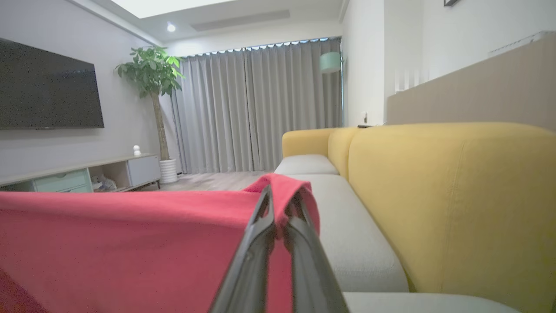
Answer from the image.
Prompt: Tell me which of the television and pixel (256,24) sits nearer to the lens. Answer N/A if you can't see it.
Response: The television.

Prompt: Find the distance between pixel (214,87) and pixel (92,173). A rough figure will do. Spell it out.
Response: Seven feet.

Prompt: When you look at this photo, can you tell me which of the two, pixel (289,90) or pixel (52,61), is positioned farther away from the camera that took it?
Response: Pixel (289,90).

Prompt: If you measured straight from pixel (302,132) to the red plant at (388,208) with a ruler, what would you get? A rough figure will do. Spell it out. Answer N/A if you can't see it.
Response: N/A

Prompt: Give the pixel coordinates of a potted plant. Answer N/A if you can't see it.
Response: (149,74)

